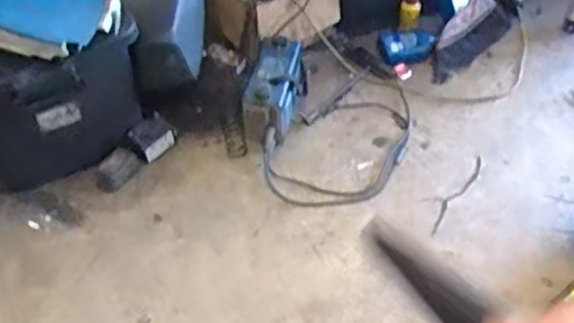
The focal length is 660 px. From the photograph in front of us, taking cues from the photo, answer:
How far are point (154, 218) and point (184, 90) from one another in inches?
15.69

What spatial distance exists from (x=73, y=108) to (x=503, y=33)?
1408 mm

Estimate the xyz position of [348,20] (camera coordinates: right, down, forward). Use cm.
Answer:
(19.9, -45.4, 211.9)

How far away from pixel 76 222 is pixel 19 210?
0.167 meters

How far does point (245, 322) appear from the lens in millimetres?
1646

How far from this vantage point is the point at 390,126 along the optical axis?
2.026 m

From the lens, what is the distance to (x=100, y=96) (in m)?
1.762

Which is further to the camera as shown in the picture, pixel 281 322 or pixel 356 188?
pixel 356 188

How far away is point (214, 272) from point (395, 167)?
607mm

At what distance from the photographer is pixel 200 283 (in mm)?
1712

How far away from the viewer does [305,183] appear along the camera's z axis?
1.903 meters

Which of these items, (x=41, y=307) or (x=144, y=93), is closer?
(x=41, y=307)

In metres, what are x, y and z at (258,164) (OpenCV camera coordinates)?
(-0.081, 0.009, 1.898)

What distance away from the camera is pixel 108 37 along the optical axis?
154.1cm

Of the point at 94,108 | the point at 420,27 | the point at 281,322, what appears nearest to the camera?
the point at 281,322

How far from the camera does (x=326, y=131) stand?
1.996m

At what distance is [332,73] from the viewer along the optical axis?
212.5cm

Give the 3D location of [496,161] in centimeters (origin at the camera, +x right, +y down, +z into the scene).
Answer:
(61.3, 0.1, 191.7)

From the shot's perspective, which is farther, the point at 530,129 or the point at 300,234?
the point at 530,129

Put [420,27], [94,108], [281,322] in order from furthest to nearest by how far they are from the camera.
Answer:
[420,27] > [94,108] > [281,322]

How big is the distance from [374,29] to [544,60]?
0.575 m

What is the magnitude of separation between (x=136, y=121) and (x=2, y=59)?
0.459m

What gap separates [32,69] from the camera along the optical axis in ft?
5.151
